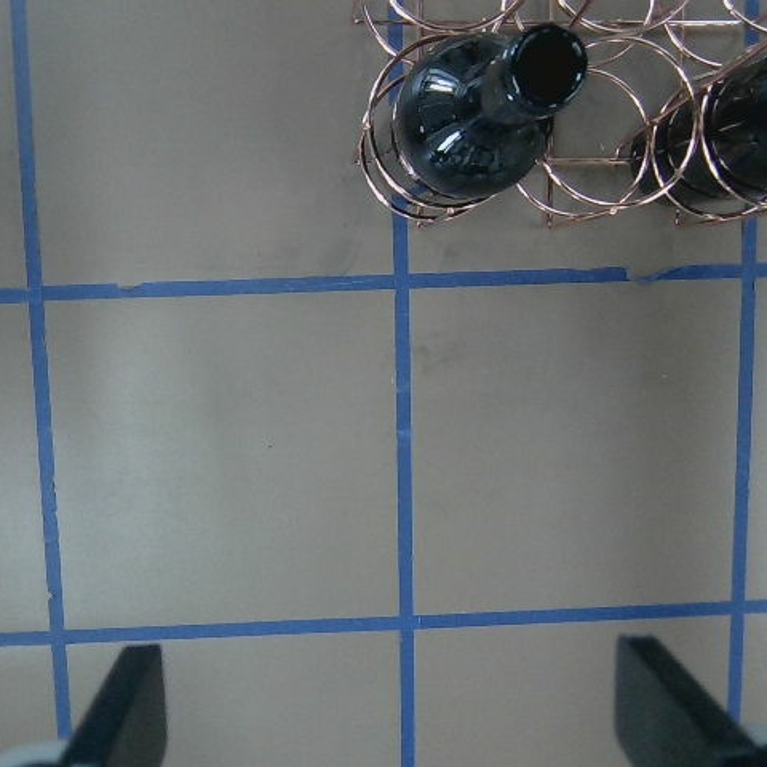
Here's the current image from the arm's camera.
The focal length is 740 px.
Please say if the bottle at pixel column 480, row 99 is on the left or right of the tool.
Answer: right
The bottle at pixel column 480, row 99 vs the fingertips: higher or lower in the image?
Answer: higher
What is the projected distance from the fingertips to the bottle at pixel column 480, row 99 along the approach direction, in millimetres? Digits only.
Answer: 152
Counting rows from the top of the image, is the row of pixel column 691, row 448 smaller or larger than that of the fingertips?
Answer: smaller
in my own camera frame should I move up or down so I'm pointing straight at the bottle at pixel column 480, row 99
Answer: up
